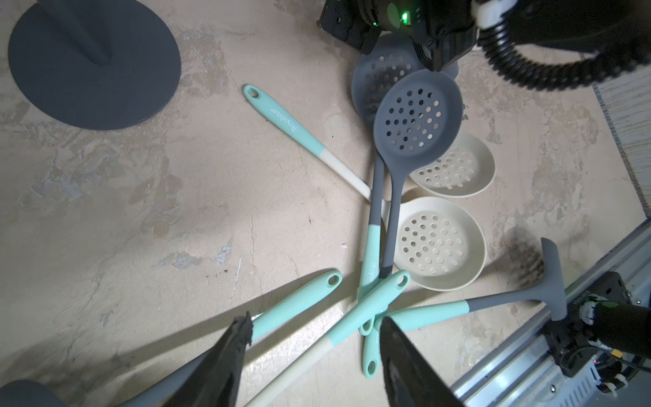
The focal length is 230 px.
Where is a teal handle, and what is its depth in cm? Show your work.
Position in the image: (263, 102)
Edges: (244, 86), (321, 153)
Apparent span = sqrt((321 - 244)^2 + (153 - 86)^2) = 102 px
True span: about 10.9 cm
Depth = focal length * true span / apparent span = 230 * 10.9 / 102 = 24.6 cm
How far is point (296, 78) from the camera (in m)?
0.279
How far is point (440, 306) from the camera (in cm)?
26.0
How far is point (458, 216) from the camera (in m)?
0.276
